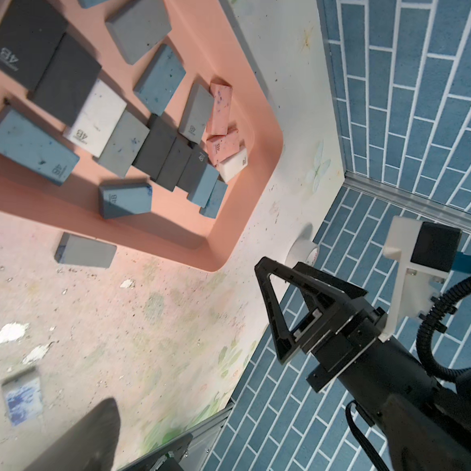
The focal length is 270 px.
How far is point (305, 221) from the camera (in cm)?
66.1
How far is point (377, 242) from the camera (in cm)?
76.9
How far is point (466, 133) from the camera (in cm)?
46.2
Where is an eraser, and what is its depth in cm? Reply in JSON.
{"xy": [86, 249], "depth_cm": 23.1}
